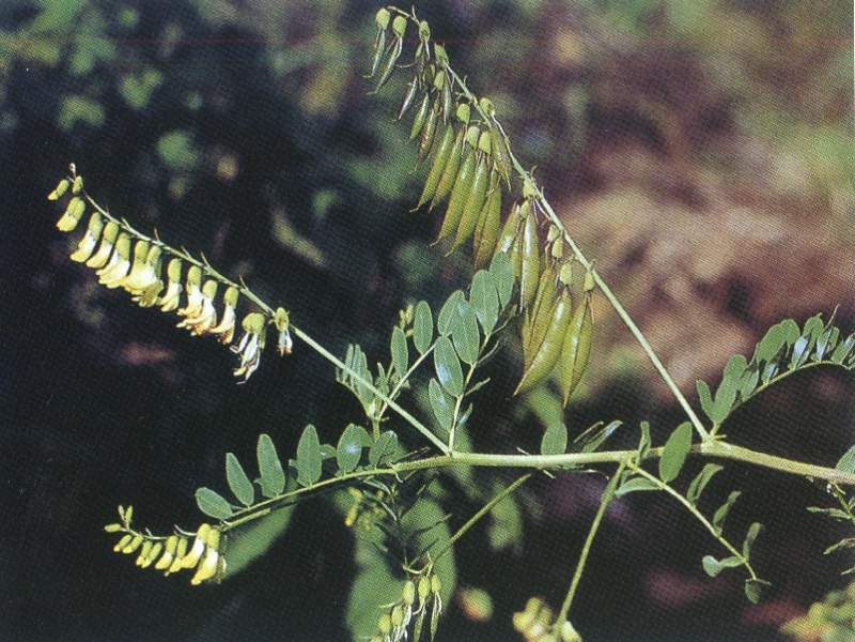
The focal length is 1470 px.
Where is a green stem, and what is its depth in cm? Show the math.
Location: (589, 544)
Opposite edges: (557, 629), (621, 460)
Apparent size = √((621 - 557)² + (629 - 460)²) = 181 px
Actual size ≈ 4.3 cm
Distance = focal length · actual size / apparent size = 1470 · 4.3 / 181 = 34.9 cm
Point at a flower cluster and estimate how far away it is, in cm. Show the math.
Location: (170, 286)
Opposite edges: (48, 198), (283, 354)
Apparent size = √((283 - 48)² + (354 - 198)²) = 282 px
Actual size ≈ 6.9 cm
Distance = focal length · actual size / apparent size = 1470 · 6.9 / 282 = 36.0 cm
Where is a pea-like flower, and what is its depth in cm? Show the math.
Location: (250, 345)
Opposite edges: (244, 380), (258, 312)
Apparent size = √((258 - 244)² + (380 - 312)²) = 69 px
Actual size ≈ 1.7 cm
Distance = focal length · actual size / apparent size = 1470 · 1.7 / 69 = 36.2 cm
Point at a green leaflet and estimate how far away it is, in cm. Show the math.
Location: (269, 468)
Opposite edges: (264, 433), (274, 497)
Apparent size = √((274 - 264)² + (497 - 433)²) = 65 px
Actual size ≈ 1.5 cm
Distance = focal length · actual size / apparent size = 1470 · 1.5 / 65 = 33.9 cm
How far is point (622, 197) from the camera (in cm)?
37.4
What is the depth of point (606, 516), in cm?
36.9
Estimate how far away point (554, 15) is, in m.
0.371
